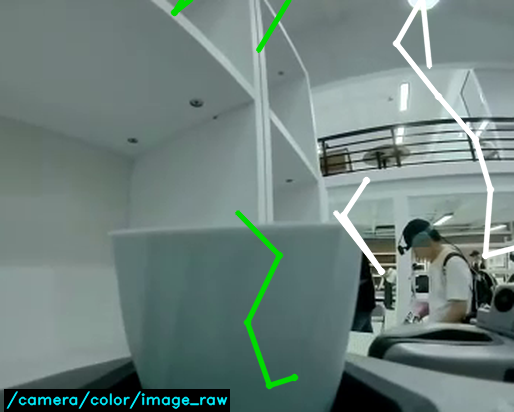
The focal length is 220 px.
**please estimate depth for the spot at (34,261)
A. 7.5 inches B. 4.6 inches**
A. 7.5 inches

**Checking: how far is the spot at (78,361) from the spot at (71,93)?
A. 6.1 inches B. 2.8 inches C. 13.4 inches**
C. 13.4 inches

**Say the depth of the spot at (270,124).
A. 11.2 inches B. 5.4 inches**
A. 11.2 inches

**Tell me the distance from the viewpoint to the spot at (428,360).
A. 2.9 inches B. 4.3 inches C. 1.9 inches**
A. 2.9 inches

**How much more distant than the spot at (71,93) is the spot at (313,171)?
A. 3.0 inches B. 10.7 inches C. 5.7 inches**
B. 10.7 inches

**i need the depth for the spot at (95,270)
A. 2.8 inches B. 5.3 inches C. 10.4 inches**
C. 10.4 inches

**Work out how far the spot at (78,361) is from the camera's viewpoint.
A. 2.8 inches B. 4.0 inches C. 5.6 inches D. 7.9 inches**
D. 7.9 inches

